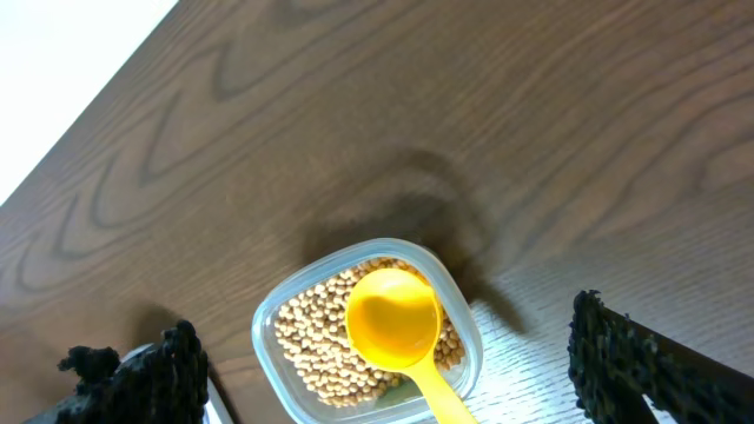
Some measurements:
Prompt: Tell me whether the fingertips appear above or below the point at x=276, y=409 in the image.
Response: Above

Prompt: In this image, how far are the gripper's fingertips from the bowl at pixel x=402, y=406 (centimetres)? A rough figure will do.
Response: 19 cm

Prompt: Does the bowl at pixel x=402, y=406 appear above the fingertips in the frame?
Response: No

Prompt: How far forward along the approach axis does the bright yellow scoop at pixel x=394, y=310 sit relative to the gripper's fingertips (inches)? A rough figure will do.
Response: 5 in

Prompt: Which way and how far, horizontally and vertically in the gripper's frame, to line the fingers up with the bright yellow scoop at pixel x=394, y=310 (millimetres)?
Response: Right by 13 mm, down by 99 mm

